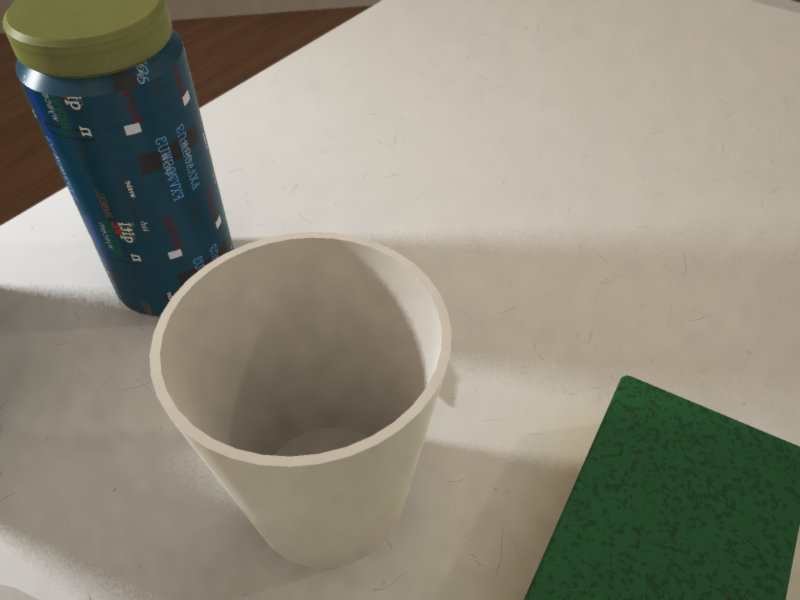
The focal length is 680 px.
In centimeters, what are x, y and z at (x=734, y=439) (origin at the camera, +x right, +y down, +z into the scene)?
(12.8, 5.4, 26.1)

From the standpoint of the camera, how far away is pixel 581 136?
1.511 feet

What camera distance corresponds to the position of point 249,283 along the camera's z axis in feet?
0.787

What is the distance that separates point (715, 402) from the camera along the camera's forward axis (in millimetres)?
317

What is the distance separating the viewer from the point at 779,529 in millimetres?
237

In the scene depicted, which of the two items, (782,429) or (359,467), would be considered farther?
(782,429)

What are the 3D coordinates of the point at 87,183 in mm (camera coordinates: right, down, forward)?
(-130, -49, 283)

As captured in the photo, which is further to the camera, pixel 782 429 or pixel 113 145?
pixel 782 429

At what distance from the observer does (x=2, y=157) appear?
193.1 centimetres

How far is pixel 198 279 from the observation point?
8.77 inches

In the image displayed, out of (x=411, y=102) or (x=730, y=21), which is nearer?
(x=411, y=102)

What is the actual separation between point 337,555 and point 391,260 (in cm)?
11.2

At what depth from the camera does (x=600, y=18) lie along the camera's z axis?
22.72 inches

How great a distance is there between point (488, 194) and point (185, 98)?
200 millimetres

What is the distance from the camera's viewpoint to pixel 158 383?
0.195m

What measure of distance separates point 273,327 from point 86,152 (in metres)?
0.104

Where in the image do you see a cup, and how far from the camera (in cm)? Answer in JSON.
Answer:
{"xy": [307, 385], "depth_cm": 28.3}

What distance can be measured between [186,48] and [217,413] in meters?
2.396
